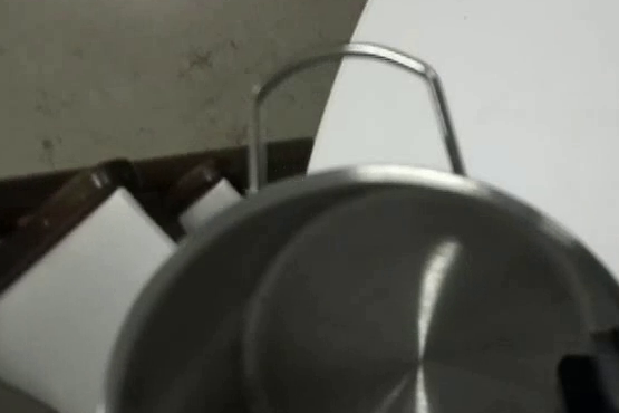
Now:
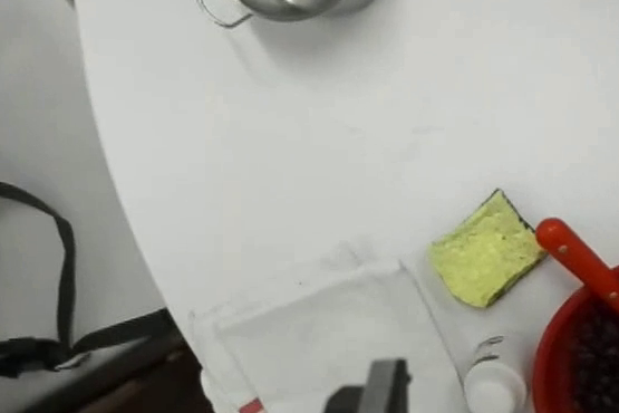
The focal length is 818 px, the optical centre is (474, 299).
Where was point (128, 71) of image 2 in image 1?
out of view
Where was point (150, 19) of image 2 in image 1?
out of view
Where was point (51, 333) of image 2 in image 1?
out of view
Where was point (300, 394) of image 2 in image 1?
out of view
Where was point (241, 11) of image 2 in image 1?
out of view
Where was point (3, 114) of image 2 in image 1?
out of view
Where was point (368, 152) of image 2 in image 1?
out of view
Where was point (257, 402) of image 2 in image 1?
out of view
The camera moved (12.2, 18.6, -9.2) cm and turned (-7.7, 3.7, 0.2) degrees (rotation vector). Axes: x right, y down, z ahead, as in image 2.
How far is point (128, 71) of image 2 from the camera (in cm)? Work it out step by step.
Same point in image 1: out of view, so can't triangulate
Depth by eye ≈ 54.1 cm
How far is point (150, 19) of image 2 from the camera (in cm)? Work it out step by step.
Same point in image 1: out of view, so can't triangulate
Depth by eye ≈ 52.7 cm
